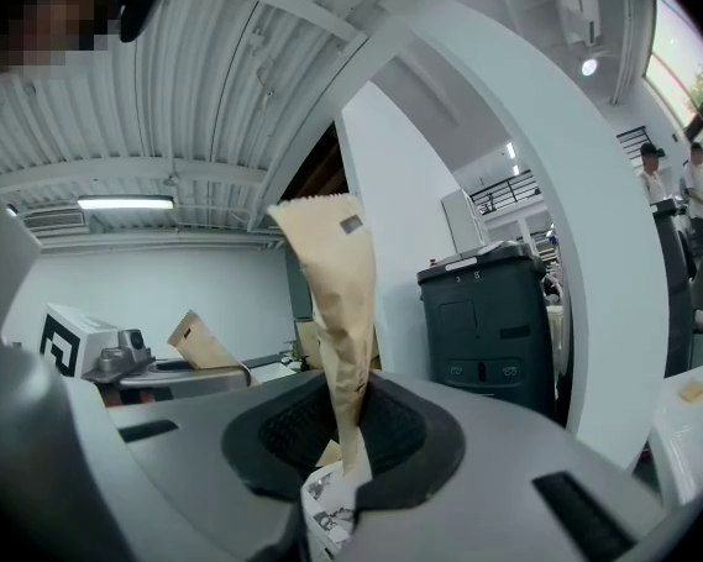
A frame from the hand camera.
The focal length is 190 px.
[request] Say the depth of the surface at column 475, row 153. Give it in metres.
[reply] approximately 4.03 m
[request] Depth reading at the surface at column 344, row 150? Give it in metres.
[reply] approximately 1.13 m
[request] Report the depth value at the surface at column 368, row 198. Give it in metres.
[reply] approximately 1.07 m
